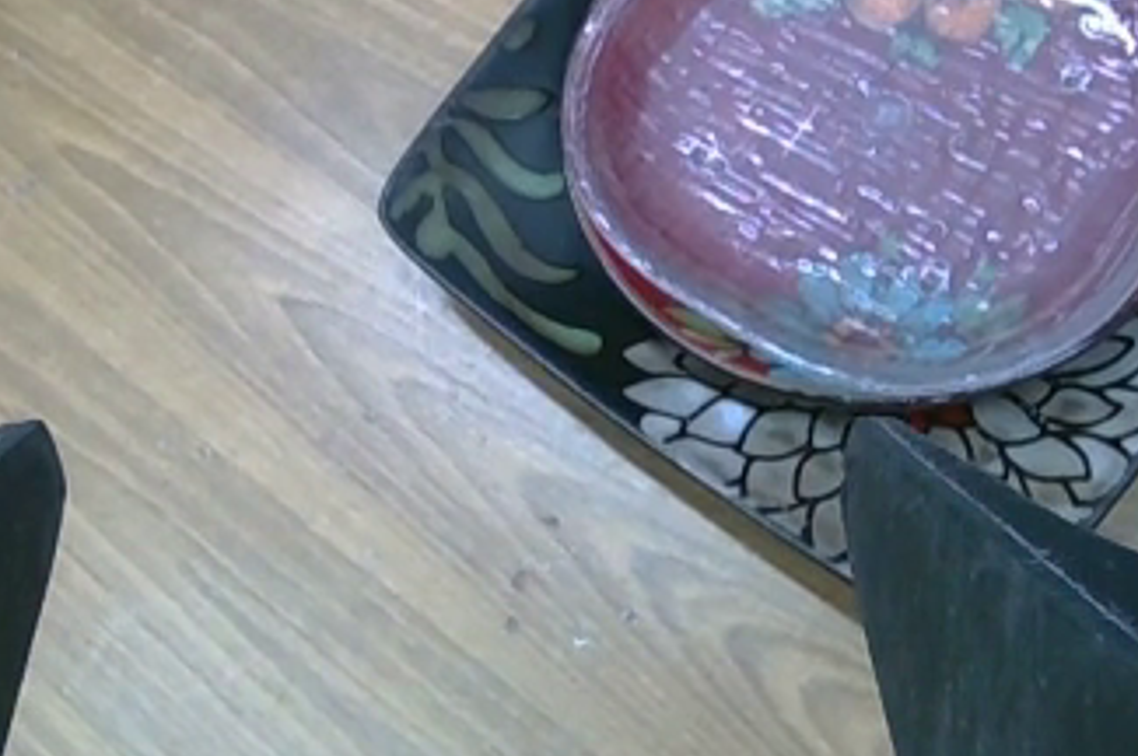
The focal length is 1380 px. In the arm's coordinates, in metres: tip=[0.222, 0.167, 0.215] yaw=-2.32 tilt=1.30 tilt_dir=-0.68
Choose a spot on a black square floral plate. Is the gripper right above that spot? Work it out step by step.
Black square floral plate: at (477, 211)
Where the gripper would land: (690, 684)
Offset right in the picture ≈ -0.045 m
Offset up in the picture ≈ 0.119 m
Picture right, in the arm's axes = (cos(yaw), sin(yaw)) = (cos(-2.32), sin(-2.32)) = (-0.681, -0.732)
Picture up, in the arm's axes = (-sin(yaw), cos(yaw)) = (0.732, -0.681)
Move = offset right · picture right + offset up · picture up = -0.045 · (-0.681, -0.732) + 0.119 · (0.732, -0.681) = (0.118, -0.048) m
Goal = tip + move = (0.222, 0.167) + (0.118, -0.048) = (0.340, 0.119) m
Length of the move = √(0.118² + (-0.048)²) = 0.127 m
Lined up (within 0.02 m)? 0.127 ≥ 0.02, so no
